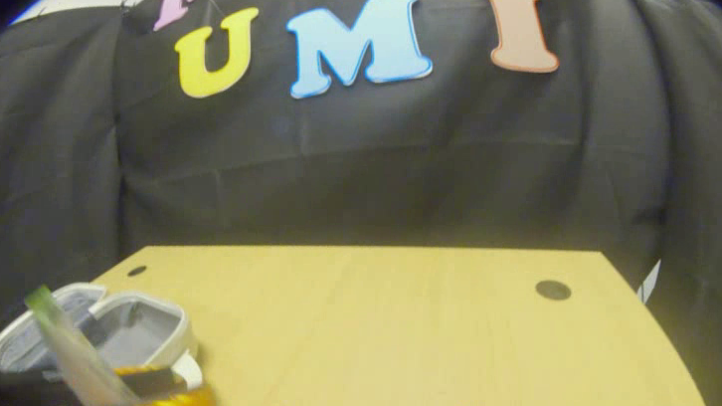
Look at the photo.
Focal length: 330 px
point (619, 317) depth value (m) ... 0.280
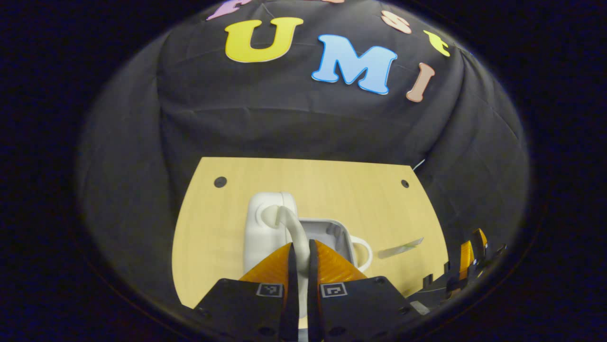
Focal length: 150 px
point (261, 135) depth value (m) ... 0.899
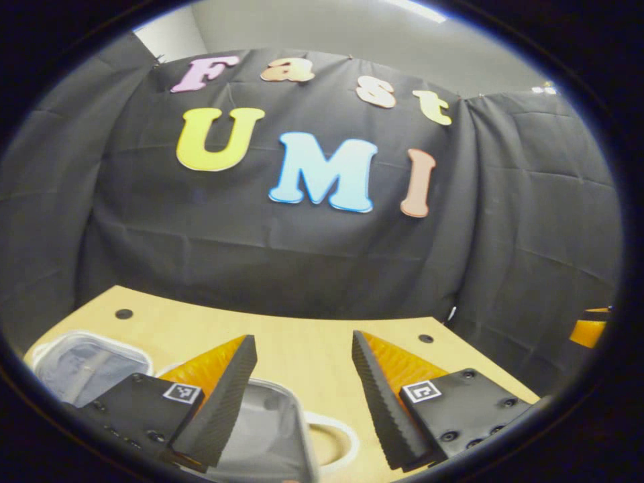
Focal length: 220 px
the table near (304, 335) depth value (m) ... 0.627
